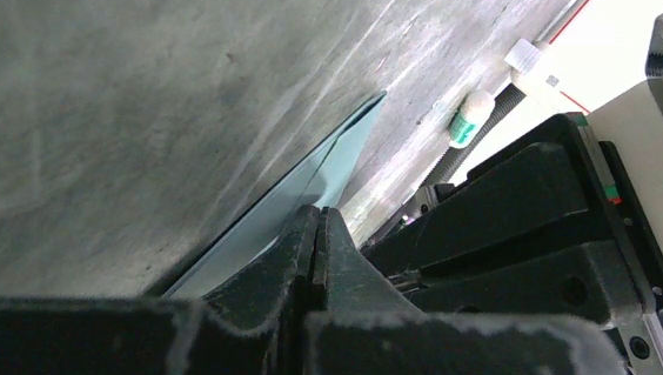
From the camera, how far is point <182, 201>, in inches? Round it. 3
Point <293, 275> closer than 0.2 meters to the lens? yes
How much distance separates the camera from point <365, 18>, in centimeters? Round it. 8
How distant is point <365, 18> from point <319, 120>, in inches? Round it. 1
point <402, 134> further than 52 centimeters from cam no
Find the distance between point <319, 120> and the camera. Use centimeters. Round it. 10
